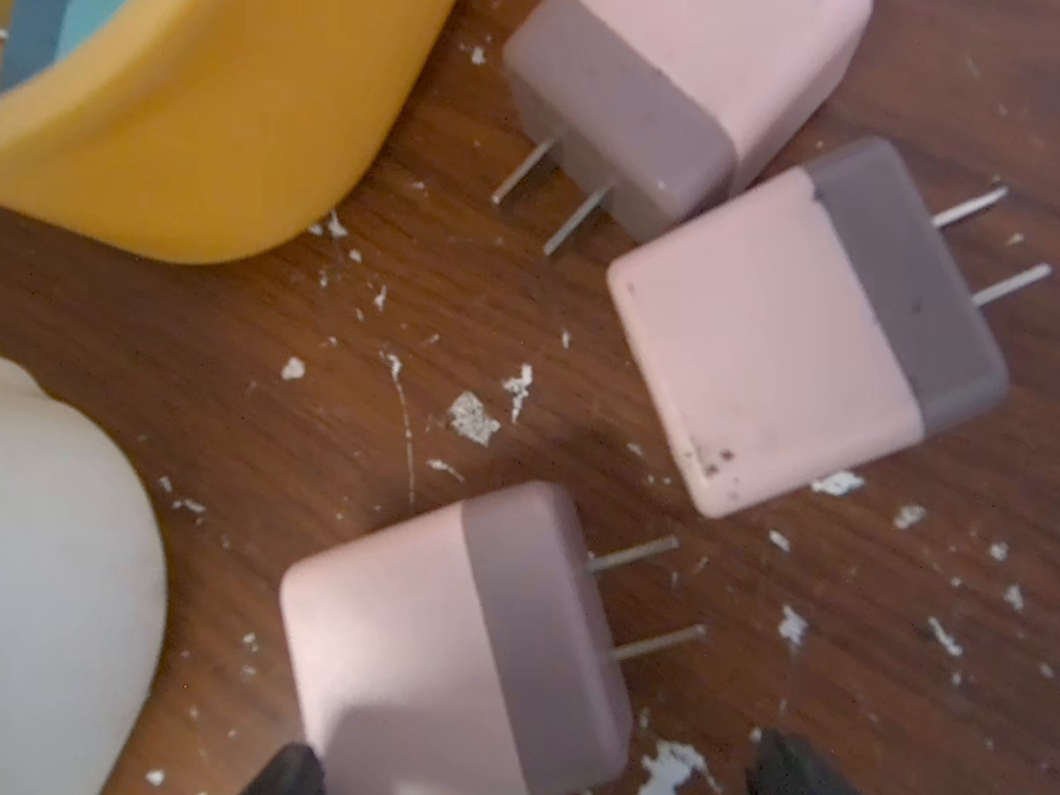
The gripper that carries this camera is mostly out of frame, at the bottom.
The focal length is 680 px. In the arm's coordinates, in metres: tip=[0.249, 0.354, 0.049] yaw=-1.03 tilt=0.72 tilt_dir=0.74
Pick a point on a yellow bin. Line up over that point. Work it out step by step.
Yellow bin: at (209, 124)
Going straight down, the gripper lands at: (525, 775)
Gap right in the picture ≈ -0.043 m
Gap up in the picture ≈ 0.086 m
Picture right, in the arm's axes = (cos(yaw), sin(yaw)) = (cos(-1.03), sin(-1.03)) = (0.515, -0.857)
Picture up, in the arm's axes = (-sin(yaw), cos(yaw)) = (0.857, 0.515)
Move = gap right * picture right + gap up * picture up = -0.043 * (0.515, -0.857) + 0.086 * (0.857, 0.515) = (0.052, 0.081) m
New position = tip + move = (0.249, 0.354) + (0.052, 0.081) = (0.301, 0.435) m
Distance to move = sqrt(0.052^2 + 0.081^2) = 0.096 m
Already lined up (within 0.02 m)? 0.096 >= 0.02, so no
